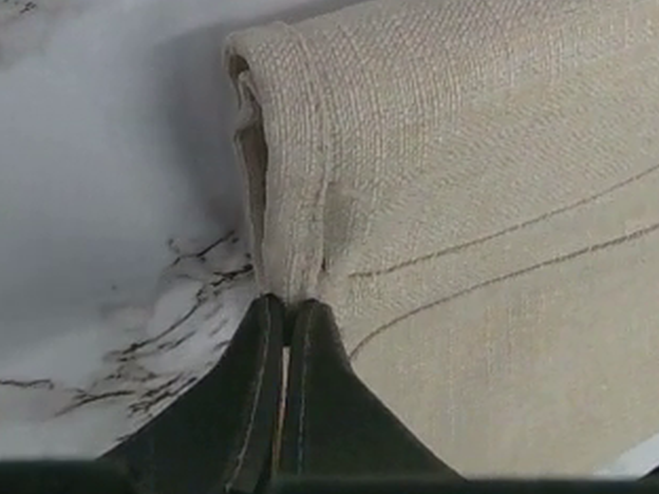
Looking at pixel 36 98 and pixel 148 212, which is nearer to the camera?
pixel 36 98

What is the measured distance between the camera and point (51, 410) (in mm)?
164

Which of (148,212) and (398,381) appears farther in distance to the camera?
(398,381)

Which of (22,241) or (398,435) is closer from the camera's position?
(398,435)

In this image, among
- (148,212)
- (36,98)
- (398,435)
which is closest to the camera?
(398,435)

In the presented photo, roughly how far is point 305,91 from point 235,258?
0.154ft

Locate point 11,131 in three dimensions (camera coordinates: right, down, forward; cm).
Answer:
(-5.0, -1.8, 12.9)

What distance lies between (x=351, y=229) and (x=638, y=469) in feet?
0.72

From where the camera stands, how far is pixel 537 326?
218mm

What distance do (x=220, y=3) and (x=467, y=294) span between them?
9.5cm

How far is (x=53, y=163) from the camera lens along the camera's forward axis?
0.443 ft

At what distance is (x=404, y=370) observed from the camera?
0.661ft

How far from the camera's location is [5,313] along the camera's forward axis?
0.15 meters

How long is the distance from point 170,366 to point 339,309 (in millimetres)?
37

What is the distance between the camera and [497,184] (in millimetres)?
165

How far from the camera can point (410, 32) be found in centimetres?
13.6

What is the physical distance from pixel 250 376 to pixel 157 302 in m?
0.06

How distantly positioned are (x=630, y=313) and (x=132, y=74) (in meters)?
0.17

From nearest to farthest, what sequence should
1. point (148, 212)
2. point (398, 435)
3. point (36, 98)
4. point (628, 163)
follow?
point (398, 435)
point (36, 98)
point (148, 212)
point (628, 163)

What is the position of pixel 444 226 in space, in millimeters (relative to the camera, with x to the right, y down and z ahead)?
(23, -4, 168)

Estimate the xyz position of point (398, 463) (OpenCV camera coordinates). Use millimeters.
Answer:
(7, 21, 80)

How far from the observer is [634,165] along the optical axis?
0.19 m

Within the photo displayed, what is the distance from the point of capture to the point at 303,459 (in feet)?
0.26
